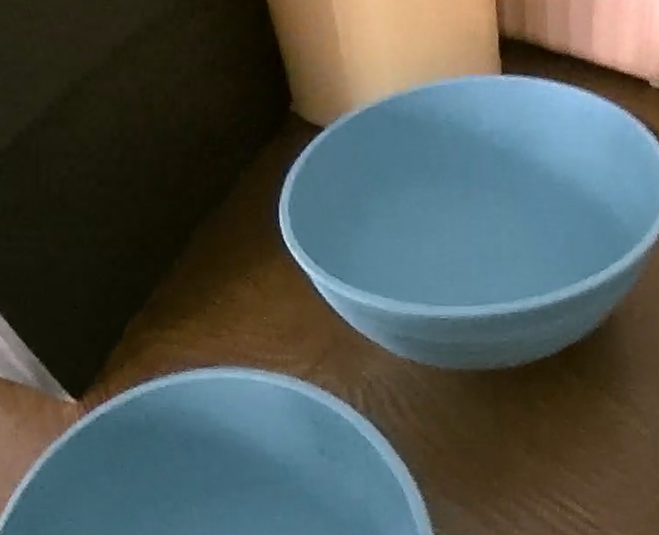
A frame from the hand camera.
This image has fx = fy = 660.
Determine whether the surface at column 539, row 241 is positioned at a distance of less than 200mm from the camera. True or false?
false
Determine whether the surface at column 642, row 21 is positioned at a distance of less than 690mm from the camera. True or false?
true
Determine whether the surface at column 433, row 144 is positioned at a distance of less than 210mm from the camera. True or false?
false
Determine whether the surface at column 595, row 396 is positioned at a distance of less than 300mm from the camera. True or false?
true
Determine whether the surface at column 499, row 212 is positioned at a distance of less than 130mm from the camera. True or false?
false
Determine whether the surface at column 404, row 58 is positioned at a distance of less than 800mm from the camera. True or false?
true
